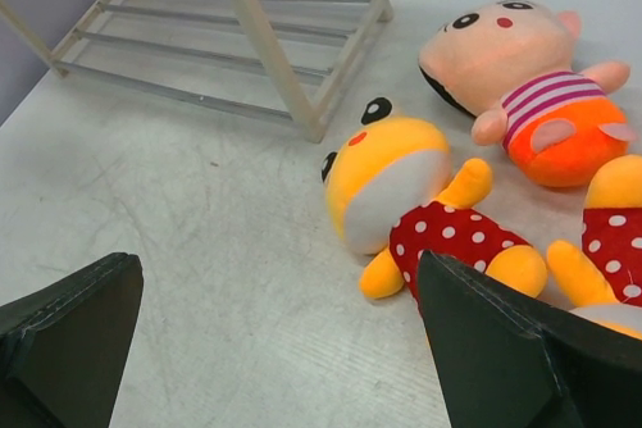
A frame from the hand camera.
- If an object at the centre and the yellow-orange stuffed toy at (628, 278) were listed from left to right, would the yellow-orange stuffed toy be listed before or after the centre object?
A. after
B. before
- A
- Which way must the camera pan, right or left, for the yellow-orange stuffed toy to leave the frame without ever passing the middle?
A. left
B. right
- A
